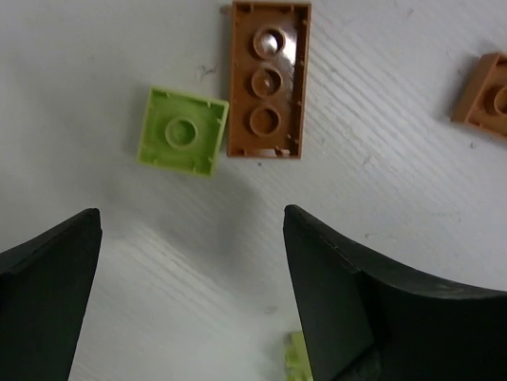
Along the approach direction, how far is the brown lego @ 482,104 past the fingertips? I need it in cm.
Approx. 4.3cm.
Where is the brown lego @ 482,104 left-right relative to the gripper fingers, and how far? I need it in cm.
12.7cm to the right.
